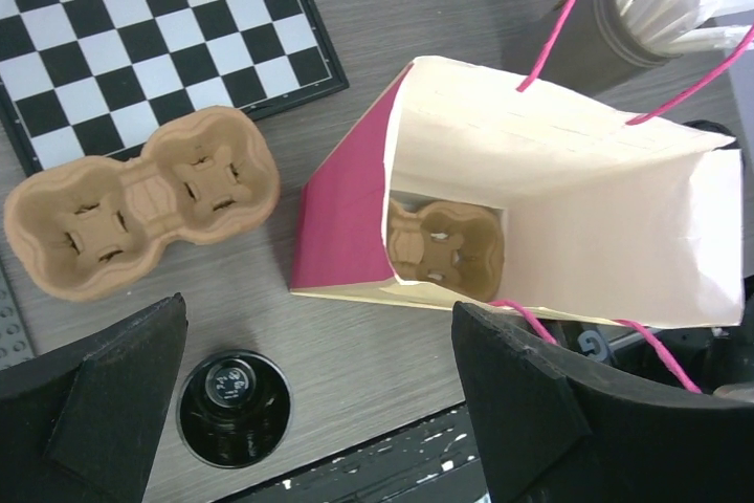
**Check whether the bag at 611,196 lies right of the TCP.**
yes

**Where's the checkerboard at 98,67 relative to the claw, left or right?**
left

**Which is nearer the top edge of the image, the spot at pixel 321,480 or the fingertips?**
the fingertips

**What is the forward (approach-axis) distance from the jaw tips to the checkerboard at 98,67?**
31.5cm

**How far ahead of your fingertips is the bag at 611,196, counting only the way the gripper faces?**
16.6cm

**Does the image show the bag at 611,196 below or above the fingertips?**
above

